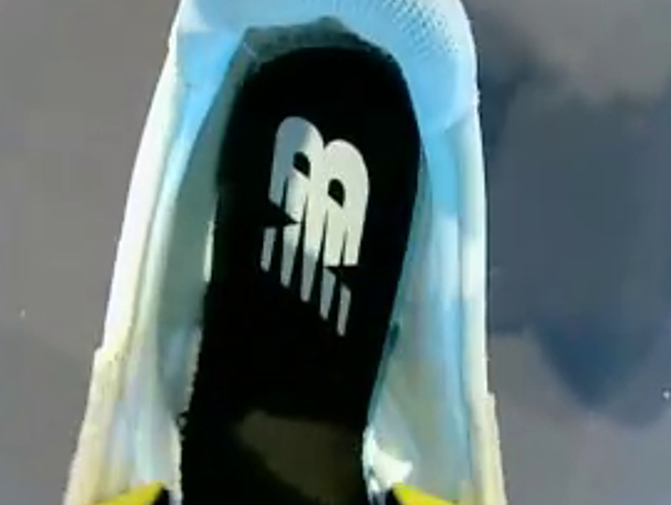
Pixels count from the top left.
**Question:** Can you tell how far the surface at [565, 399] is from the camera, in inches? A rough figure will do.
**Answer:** Approximately 8 in.

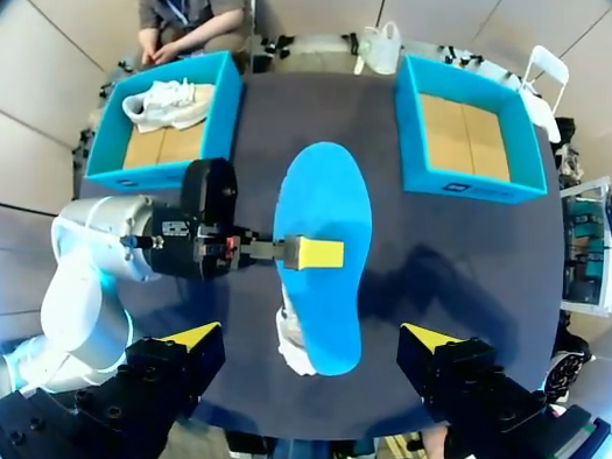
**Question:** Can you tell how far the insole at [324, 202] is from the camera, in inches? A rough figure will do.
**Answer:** Approximately 9 in.

